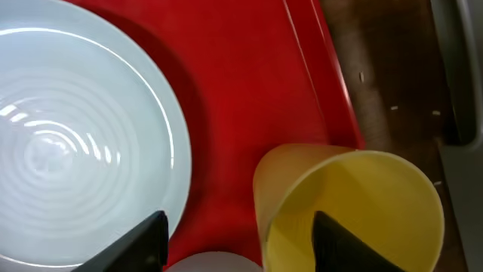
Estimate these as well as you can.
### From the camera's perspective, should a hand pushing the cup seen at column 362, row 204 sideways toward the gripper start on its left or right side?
right

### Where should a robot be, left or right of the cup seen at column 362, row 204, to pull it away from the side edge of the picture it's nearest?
left

